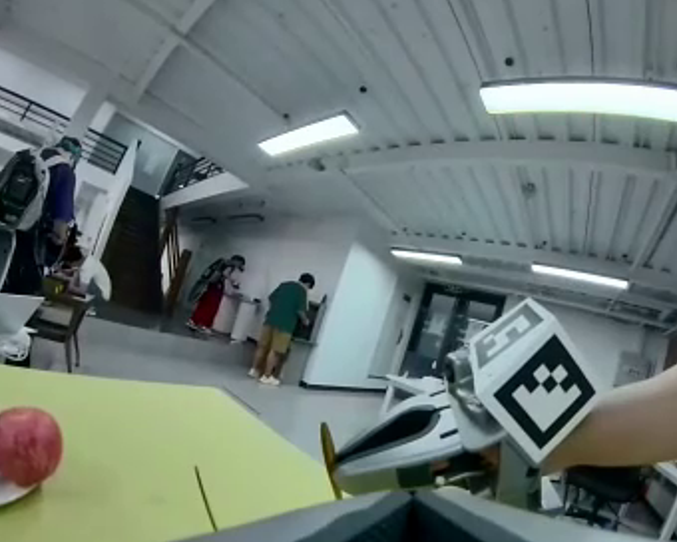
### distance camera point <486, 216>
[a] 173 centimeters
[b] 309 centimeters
[b]

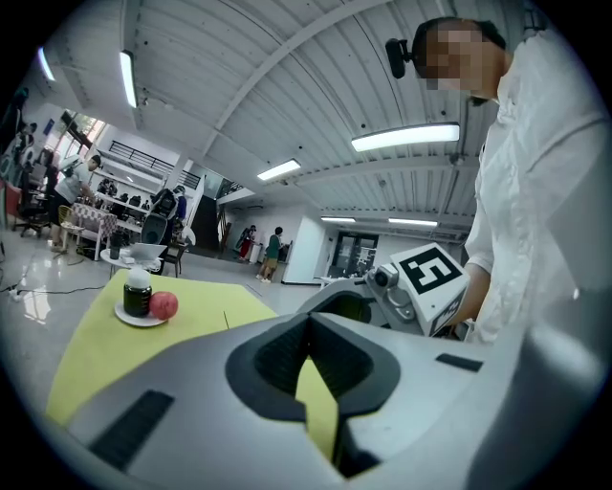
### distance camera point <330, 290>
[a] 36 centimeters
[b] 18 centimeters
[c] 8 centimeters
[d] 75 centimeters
[b]

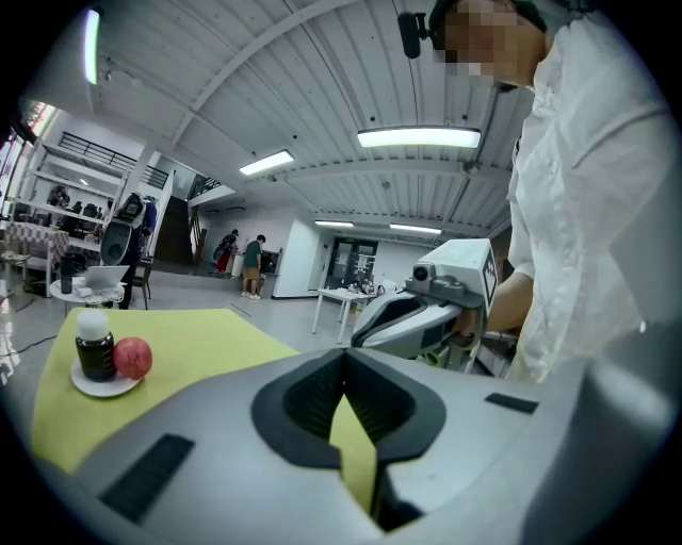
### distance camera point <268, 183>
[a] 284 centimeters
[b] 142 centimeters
[a]

